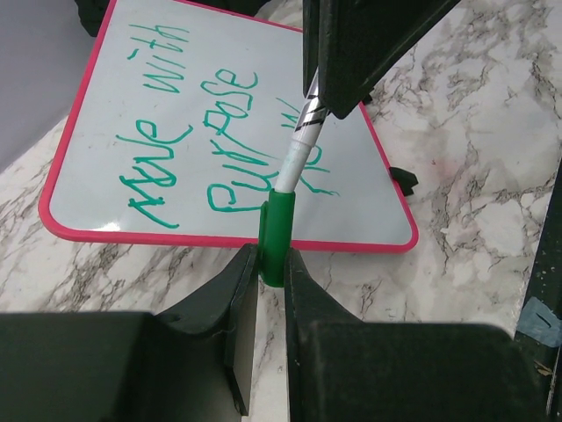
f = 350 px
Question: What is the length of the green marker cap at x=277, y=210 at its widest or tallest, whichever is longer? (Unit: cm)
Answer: About 4.0 centimetres.

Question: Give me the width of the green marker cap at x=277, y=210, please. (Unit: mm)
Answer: About 13 millimetres.

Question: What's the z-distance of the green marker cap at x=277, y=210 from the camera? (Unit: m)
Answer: About 0.138 metres.

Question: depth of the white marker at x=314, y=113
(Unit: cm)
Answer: About 13.0 centimetres.

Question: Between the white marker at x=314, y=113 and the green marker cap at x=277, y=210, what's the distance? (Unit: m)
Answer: About 0.040 metres.

